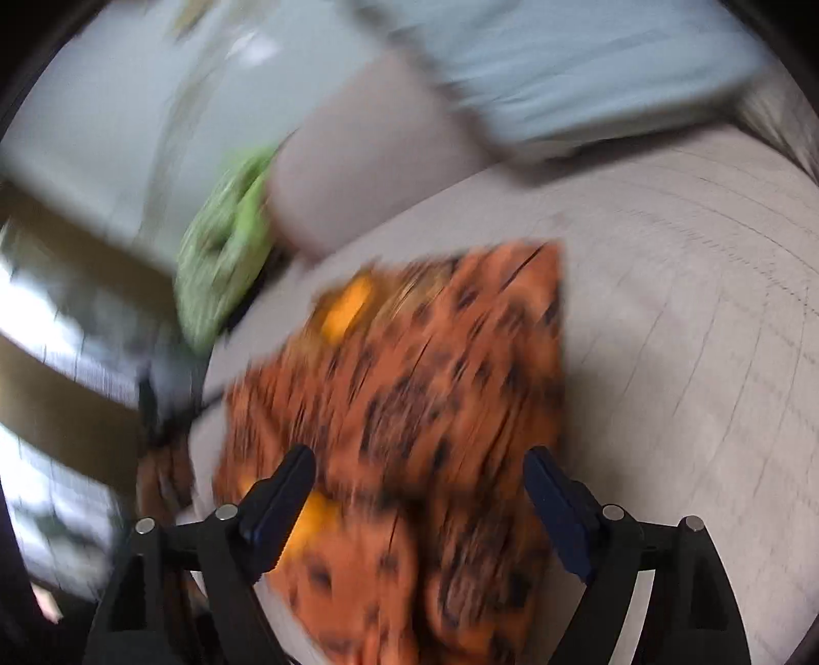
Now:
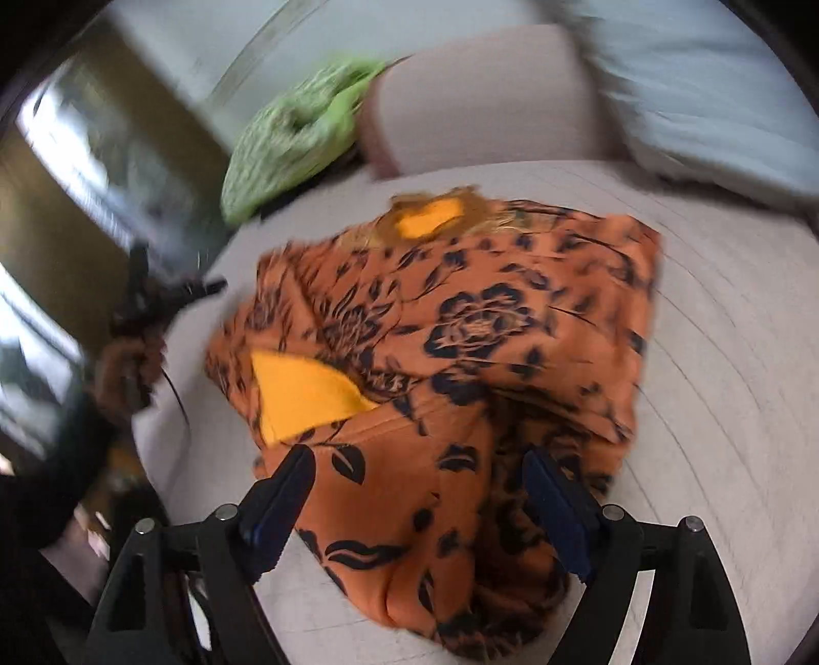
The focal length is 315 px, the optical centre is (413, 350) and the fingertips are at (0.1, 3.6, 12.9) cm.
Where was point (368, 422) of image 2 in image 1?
[327, 532]
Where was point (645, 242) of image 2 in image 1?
[536, 263]
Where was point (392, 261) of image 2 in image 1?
[325, 368]
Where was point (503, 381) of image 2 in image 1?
[423, 474]
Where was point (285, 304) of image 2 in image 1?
[256, 429]
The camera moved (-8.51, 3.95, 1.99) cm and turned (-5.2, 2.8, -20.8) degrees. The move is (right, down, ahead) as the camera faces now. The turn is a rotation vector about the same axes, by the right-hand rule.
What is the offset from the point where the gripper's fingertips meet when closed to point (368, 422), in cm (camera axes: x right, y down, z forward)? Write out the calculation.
Match in image 1: (327, 532)
Lens distortion: too large to triangulate
Estimated depth ≈ 18.0 cm
Right of the camera = (x - centre x) · depth / focal length = (368 - 413) · 18.0 / 315 = -2.6 cm
Down from the camera = (y - centre y) · depth / focal length = (422 - 350) · 18.0 / 315 = 4.1 cm
Offset = (right, down, depth) - fingertips = (-2.6, 4.1, 18.0) - (0.1, 3.6, 12.9) = (-2.7, 0.5, 5.1) cm
Would the fingertips close on that exact spot? no
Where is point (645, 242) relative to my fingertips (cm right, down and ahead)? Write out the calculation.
Match in image 1: (536, 263)
Lens distortion: too large to triangulate
Estimated depth ≈ 18.8 cm
Right of the camera ≈ 18.3 cm
Down from the camera ≈ -8.5 cm
Offset = (right, down, depth) - fingertips = (18.3, -8.5, 18.8) - (0.1, 3.6, 12.9) = (18.2, -12.1, 5.9) cm
Would the fingertips close on that exact spot? no
